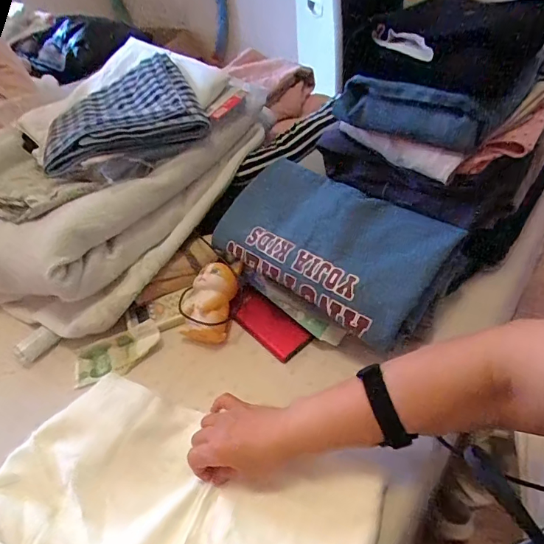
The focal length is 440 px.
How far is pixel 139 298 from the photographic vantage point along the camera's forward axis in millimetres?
643

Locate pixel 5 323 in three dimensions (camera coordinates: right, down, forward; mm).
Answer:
(-406, 79, 663)

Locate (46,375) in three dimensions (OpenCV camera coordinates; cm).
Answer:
(-31.0, 14.2, 59.9)

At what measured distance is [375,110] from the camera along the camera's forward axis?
21.56 inches

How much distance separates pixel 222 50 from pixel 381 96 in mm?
1790

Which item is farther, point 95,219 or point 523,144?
point 95,219

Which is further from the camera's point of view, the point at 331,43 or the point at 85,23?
the point at 331,43

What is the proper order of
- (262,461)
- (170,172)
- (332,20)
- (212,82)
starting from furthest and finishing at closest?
1. (332,20)
2. (212,82)
3. (170,172)
4. (262,461)

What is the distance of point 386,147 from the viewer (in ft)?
1.805

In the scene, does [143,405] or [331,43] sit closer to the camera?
[143,405]

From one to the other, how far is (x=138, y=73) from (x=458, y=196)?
0.567m

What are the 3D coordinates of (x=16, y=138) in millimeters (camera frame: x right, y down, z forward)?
(-454, -238, 774)

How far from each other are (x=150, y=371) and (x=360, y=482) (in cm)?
30.4

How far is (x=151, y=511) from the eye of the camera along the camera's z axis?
465 millimetres

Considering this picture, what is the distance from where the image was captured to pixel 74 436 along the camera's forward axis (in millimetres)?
507

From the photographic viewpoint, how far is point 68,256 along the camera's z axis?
574mm

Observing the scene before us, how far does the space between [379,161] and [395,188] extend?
0.044 meters

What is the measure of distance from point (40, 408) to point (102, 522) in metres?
0.186

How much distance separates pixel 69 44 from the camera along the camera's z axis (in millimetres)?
1192

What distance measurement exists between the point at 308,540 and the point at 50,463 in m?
0.299

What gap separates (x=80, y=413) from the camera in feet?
1.707

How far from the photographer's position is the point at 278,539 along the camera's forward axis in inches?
16.84

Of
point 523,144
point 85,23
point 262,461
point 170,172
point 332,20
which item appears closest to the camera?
point 262,461
